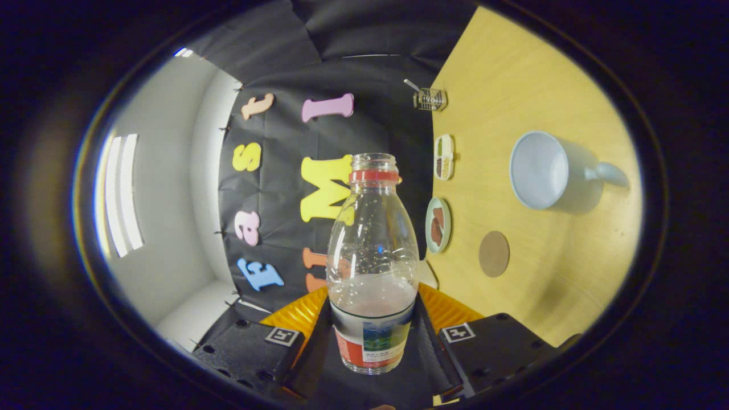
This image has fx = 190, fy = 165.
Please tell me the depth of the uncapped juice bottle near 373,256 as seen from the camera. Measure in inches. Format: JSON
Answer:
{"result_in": 3.7}
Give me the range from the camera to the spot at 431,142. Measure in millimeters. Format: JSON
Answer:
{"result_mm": 737}
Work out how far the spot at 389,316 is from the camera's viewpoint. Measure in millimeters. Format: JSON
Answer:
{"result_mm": 93}
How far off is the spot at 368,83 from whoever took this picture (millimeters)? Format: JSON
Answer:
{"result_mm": 738}
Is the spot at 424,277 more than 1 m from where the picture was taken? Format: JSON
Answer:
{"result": false}
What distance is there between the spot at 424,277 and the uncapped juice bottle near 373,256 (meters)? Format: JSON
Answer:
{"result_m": 0.530}
